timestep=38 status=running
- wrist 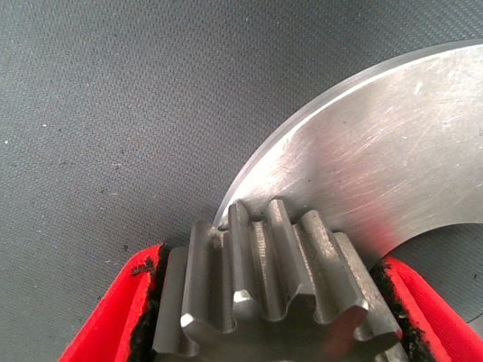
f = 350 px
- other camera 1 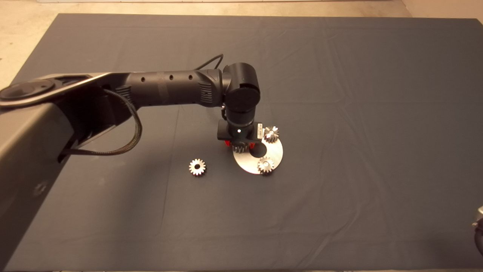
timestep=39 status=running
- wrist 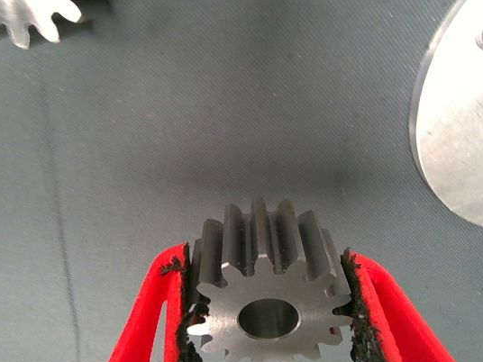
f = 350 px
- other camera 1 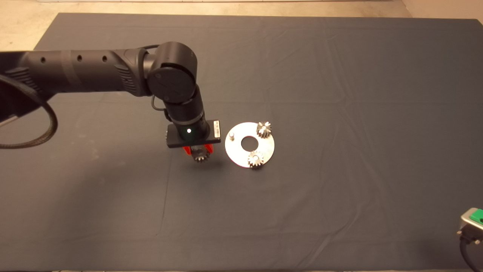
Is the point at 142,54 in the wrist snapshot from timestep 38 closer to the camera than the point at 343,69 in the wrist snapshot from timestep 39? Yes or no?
Yes
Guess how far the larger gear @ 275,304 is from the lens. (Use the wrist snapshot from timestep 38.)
6.4 cm
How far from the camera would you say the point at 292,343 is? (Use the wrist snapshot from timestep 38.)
6.5 cm
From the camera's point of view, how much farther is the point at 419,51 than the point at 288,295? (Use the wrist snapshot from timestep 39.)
5.3 cm
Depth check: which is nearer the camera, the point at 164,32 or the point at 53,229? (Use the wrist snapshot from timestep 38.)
The point at 164,32
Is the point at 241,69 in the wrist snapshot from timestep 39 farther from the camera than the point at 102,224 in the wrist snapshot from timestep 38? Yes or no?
Yes
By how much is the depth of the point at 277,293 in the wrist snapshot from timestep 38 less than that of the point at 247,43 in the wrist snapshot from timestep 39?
6.7 cm
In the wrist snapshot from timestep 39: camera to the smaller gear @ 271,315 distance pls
9.2 cm
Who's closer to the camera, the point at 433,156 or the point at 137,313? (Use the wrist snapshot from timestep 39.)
The point at 137,313
